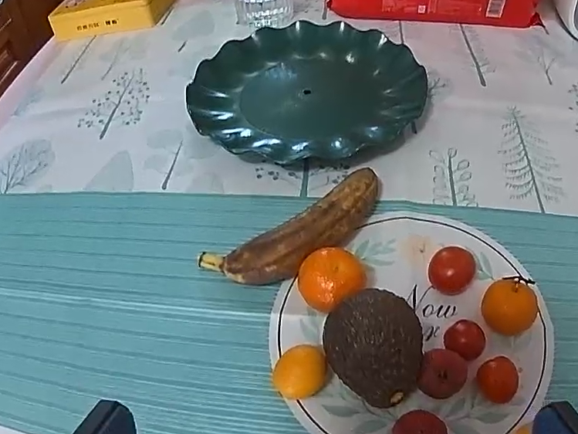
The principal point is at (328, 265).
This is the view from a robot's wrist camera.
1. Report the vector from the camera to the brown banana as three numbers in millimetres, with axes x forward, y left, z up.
(329, 41, 9)
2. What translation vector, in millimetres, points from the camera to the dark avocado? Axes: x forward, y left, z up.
(269, -25, -37)
